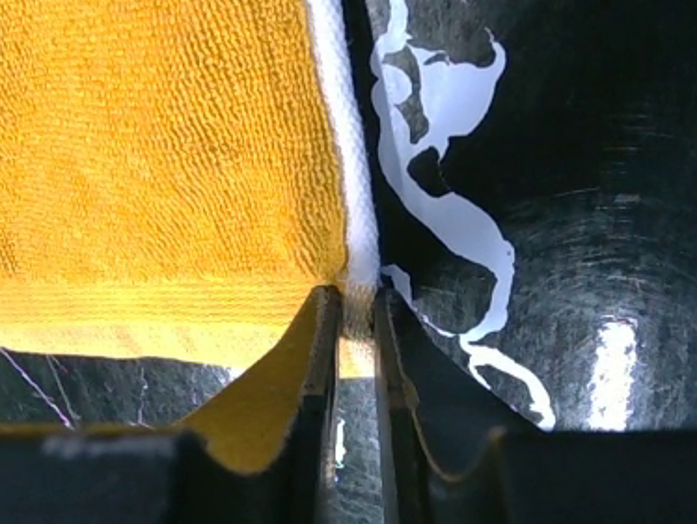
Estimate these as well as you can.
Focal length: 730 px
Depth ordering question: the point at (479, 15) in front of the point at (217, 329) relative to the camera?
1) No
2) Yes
2
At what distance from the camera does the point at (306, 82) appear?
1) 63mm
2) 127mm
2
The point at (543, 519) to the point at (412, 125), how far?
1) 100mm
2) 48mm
1
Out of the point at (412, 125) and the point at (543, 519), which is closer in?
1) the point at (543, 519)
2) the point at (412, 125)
1
